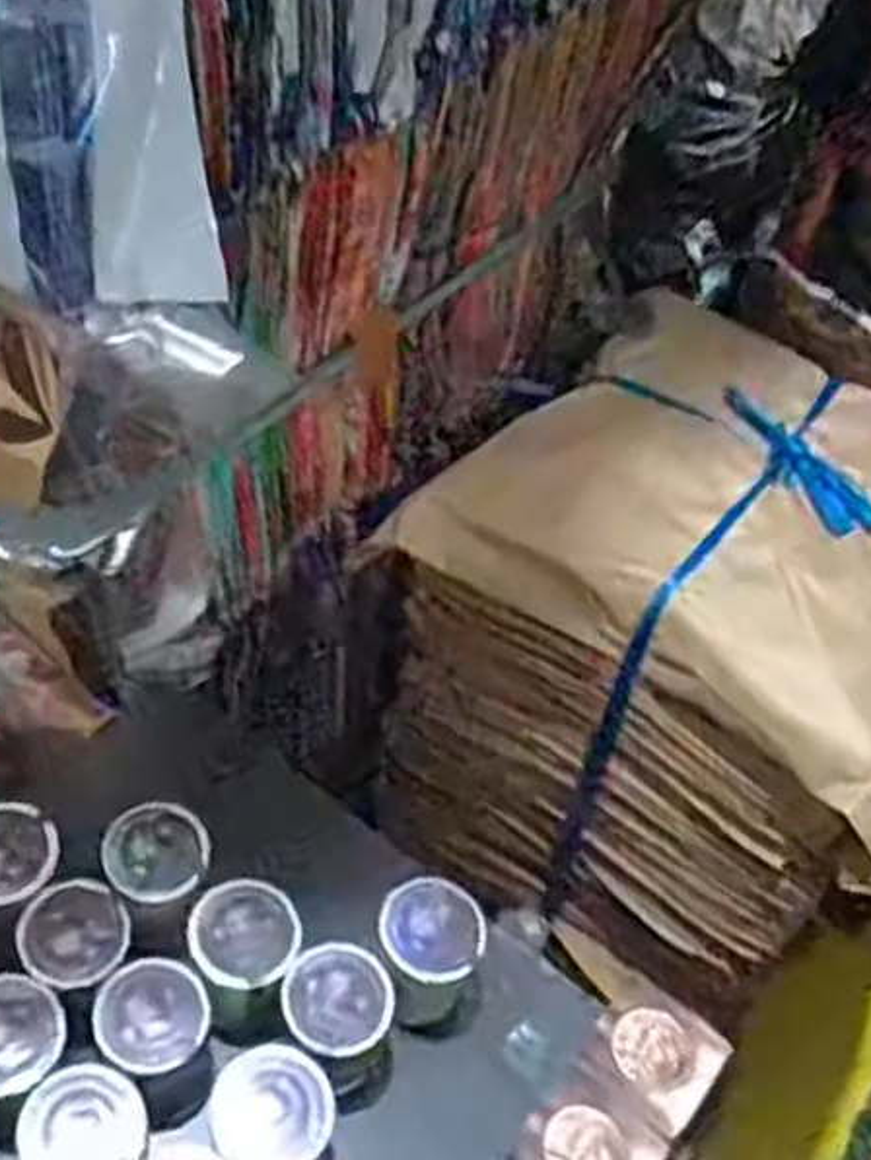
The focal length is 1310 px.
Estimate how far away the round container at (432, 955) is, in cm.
70.2
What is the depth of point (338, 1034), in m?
0.650
